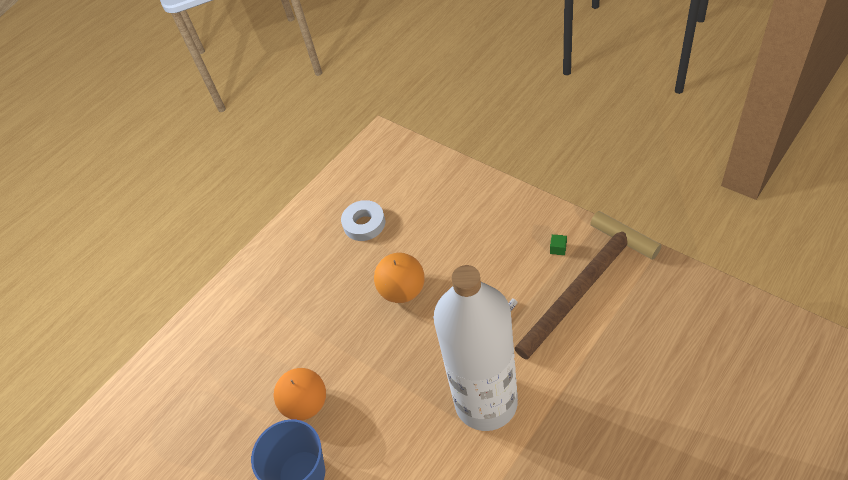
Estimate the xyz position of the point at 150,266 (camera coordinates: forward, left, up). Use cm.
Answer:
(230.0, 85.6, -8.3)

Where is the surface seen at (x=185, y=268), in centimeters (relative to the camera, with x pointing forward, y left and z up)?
(227.6, 73.9, -8.8)

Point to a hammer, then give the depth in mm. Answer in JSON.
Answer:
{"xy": [587, 277], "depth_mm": 1088}

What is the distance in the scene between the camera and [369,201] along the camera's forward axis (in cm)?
124.2

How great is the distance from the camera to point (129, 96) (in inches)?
111.02

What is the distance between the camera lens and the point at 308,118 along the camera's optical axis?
2608mm

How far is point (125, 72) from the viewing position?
291.4 centimetres

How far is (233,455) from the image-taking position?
102.3cm

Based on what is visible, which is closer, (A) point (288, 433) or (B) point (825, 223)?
(A) point (288, 433)

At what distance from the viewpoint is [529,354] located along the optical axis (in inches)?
40.72

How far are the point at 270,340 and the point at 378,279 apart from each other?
0.640 feet

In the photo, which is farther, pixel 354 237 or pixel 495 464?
pixel 354 237

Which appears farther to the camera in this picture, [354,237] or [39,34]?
[39,34]

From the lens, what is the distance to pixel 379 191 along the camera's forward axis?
50.31 inches

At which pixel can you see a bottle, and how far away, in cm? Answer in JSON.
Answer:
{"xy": [477, 350], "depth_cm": 81.2}

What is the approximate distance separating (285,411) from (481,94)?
69.71 inches

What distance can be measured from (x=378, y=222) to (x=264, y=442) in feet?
1.345

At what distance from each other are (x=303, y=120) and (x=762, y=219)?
1527 millimetres

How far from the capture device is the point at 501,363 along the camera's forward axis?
0.859 m
